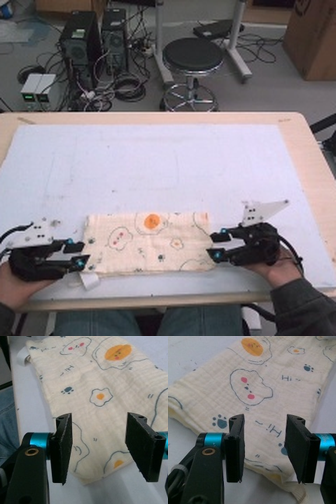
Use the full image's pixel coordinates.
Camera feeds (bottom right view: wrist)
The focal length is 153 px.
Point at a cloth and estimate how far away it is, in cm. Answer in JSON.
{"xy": [260, 381], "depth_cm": 19.0}
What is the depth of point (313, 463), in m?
0.073
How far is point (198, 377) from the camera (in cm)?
15.8
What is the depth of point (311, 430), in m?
0.166
